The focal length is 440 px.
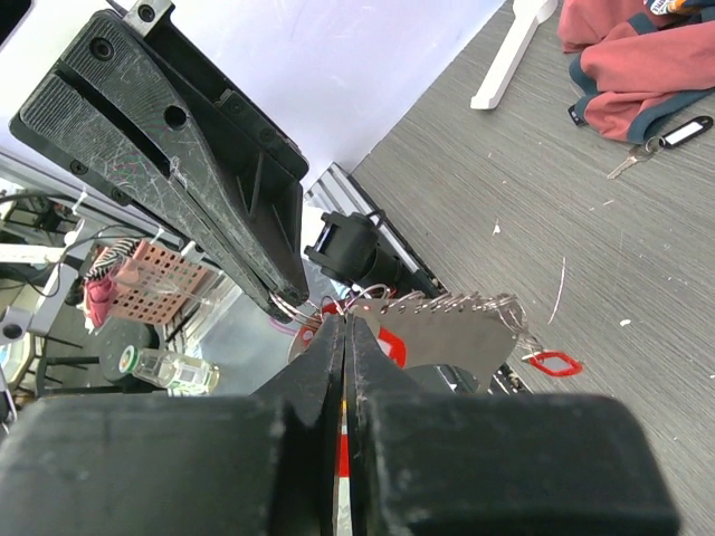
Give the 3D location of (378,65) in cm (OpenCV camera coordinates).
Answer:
(4.7, -36.2, 76.0)

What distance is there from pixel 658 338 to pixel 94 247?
802 millimetres

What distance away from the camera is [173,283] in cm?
94.1

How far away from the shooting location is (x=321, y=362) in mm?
100

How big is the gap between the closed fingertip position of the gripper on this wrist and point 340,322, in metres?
0.01

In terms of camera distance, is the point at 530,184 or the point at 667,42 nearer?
the point at 667,42

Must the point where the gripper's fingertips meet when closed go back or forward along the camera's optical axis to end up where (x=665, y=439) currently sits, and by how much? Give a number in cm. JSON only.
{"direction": "forward", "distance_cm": 21.9}

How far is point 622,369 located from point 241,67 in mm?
654

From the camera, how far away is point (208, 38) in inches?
25.20

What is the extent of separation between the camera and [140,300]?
96.3cm

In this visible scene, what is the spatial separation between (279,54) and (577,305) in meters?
0.57

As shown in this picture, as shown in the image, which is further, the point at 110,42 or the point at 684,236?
the point at 684,236

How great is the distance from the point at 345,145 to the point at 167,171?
706 mm

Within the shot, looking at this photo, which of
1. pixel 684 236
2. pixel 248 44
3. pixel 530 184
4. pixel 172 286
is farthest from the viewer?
pixel 172 286

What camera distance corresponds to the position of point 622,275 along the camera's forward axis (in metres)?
0.44

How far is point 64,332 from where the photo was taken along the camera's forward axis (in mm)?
2751

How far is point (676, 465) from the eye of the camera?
0.36 metres

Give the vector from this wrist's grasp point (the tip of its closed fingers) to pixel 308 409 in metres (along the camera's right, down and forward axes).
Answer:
(-0.005, 0.005, -0.077)

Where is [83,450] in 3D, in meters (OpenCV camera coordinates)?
(-0.020, 0.013, 0.032)

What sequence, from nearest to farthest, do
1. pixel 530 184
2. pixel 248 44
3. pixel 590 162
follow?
pixel 590 162
pixel 530 184
pixel 248 44

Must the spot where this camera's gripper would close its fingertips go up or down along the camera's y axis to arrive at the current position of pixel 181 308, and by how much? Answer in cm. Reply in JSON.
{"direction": "down", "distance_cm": 6.6}

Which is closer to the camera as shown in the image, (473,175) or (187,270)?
(473,175)

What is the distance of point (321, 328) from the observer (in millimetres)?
128

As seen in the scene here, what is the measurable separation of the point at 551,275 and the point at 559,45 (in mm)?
345

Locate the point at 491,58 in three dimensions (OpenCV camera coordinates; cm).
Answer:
(21.9, -33.6, 68.2)

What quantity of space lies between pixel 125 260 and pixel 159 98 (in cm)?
79.6

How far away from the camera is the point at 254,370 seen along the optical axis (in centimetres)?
76.9
